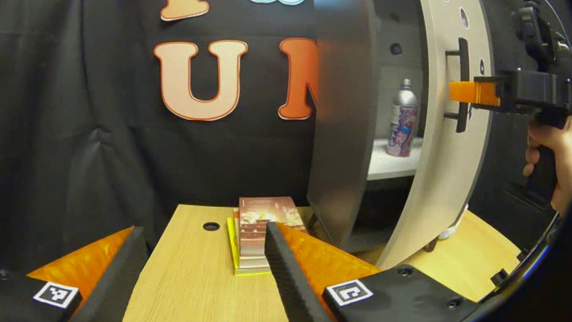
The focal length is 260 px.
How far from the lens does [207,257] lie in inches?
26.74

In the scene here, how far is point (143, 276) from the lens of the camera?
1.773 feet

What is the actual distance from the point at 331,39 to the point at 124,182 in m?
0.941

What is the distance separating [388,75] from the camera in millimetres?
741

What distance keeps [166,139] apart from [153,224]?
1.524 feet

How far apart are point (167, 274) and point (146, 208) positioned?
51.2 centimetres

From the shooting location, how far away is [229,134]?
898 millimetres

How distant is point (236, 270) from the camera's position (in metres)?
0.615

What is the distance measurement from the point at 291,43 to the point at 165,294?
929 mm

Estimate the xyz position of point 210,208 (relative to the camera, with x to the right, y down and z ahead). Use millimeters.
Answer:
(-279, 217, 954)

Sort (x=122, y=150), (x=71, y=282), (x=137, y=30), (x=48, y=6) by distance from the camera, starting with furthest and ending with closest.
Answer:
(x=122, y=150) → (x=137, y=30) → (x=48, y=6) → (x=71, y=282)

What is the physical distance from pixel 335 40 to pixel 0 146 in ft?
3.120

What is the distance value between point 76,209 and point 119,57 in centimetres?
67.9

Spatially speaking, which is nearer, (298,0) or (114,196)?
(298,0)

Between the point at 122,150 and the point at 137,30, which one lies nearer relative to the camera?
the point at 137,30

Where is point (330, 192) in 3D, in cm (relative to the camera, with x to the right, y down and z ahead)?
(11.5, 9.3, 65.1)

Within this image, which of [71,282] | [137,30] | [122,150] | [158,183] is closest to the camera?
[71,282]

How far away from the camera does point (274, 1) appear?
76.1 cm

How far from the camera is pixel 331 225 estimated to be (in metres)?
0.619

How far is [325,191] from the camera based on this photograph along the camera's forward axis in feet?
2.251

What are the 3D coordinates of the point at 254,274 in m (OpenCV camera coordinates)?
(-0.057, 0.350, 0.635)

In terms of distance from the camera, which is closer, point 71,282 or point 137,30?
point 71,282

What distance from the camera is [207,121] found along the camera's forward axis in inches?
34.52
